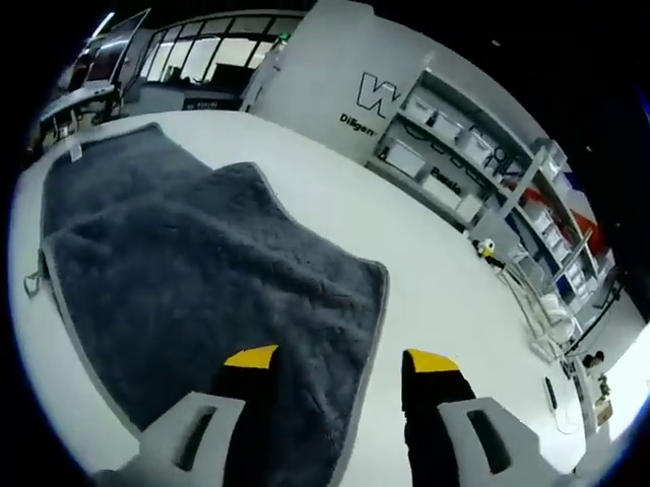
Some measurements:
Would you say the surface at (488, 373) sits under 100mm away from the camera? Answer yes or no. No
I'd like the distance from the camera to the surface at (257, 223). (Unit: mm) 264
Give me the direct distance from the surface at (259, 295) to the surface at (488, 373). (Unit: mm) 370
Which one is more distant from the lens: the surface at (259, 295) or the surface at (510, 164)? surface at (510, 164)
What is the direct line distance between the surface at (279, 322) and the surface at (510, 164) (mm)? 3135
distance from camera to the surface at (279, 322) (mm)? 179
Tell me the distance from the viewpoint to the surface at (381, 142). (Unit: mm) 2293
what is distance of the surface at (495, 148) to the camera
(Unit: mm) 1950
